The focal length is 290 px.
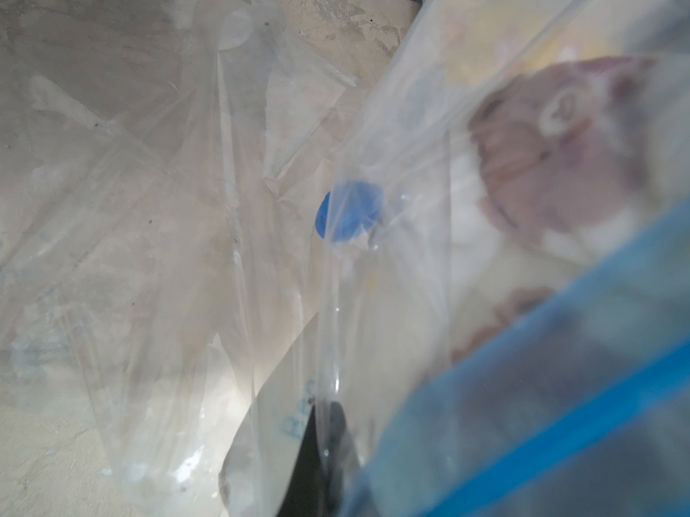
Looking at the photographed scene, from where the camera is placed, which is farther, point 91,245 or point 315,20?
point 315,20

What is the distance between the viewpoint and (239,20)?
27.5 centimetres

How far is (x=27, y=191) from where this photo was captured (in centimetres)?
20.7

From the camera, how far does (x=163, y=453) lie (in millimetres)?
237

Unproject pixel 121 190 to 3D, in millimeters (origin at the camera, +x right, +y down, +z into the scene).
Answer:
(-183, -52, 230)

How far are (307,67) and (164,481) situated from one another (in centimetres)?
39.1

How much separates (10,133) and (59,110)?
0.116 ft

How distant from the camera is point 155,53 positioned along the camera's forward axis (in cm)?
24.4

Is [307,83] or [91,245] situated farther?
[307,83]

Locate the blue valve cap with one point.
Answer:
[349, 210]

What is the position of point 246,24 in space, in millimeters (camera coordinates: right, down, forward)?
(-97, -217, 279)

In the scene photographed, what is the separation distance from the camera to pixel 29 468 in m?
0.204

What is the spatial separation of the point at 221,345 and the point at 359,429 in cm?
20.9

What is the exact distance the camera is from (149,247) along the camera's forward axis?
23.7 cm

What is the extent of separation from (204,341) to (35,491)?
0.144 meters

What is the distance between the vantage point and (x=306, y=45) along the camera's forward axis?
1.004 feet

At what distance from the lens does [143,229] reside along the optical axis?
0.773 ft

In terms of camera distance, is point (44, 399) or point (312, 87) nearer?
point (44, 399)
